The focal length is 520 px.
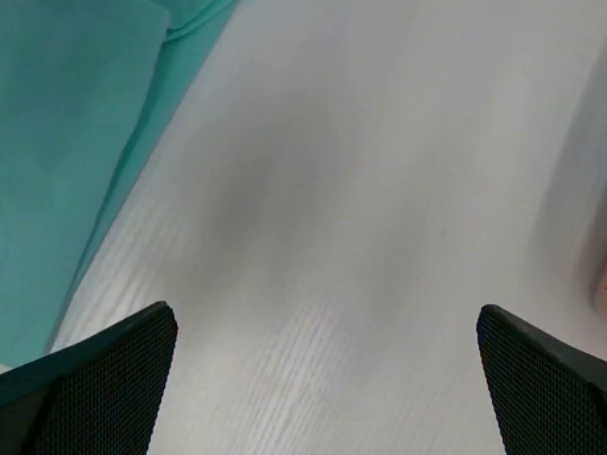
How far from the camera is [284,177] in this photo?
0.962ft

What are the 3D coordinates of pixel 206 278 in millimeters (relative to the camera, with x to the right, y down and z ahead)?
(-52, 28, 284)

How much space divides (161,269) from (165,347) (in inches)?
5.60

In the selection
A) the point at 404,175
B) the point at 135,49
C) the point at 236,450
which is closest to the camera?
the point at 135,49

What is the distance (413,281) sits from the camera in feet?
1.00

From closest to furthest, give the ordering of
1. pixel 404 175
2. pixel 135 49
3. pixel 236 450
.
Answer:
pixel 135 49 → pixel 236 450 → pixel 404 175

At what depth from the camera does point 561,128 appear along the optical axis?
326 millimetres

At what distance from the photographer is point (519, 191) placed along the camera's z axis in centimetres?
31.9

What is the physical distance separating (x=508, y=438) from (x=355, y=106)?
0.22m

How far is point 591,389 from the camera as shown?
0.08 m

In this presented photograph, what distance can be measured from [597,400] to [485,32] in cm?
28.9

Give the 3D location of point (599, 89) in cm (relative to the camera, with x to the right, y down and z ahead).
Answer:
(19.5, -9.1, 33.2)

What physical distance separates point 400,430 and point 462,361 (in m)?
0.06

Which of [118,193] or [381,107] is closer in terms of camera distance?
[118,193]

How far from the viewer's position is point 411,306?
0.30m

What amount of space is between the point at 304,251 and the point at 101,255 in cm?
10.8

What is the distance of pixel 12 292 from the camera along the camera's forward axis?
0.25 m

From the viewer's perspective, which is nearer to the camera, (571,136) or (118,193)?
(118,193)

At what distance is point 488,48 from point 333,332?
0.649 feet

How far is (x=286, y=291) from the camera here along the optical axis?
0.29 meters

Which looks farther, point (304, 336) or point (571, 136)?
point (571, 136)

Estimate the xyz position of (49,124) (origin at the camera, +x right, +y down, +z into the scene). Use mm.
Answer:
(-125, -50, 264)

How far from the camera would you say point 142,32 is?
25.9 centimetres
